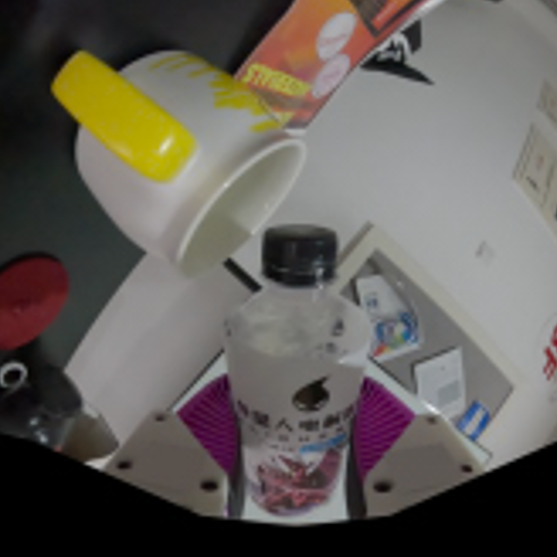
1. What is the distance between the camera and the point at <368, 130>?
102.0 centimeters
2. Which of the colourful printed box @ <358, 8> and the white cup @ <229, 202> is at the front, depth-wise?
The white cup
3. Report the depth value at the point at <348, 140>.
101.8 centimeters
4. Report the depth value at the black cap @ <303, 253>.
9.5 centimeters
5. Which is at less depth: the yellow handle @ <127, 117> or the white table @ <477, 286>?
The yellow handle
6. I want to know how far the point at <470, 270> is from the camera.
99.7 centimeters
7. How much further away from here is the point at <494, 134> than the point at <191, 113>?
93.0 centimeters
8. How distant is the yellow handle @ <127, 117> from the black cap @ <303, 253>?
6.7 centimeters
